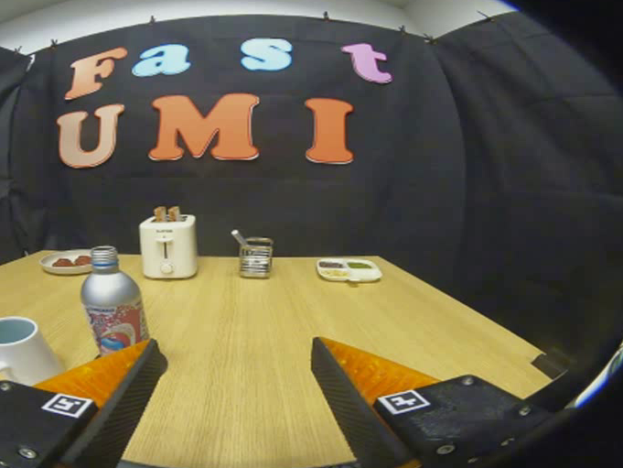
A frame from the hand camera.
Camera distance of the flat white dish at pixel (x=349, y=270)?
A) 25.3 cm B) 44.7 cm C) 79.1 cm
C
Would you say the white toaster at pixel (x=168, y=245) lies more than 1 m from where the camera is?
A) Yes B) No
B
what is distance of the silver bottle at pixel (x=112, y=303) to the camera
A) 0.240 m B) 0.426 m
A
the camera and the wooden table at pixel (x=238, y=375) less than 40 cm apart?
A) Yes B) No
A
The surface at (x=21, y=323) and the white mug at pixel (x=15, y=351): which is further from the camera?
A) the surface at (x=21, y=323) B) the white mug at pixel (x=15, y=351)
A
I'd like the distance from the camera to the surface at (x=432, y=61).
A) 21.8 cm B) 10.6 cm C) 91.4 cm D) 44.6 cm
C
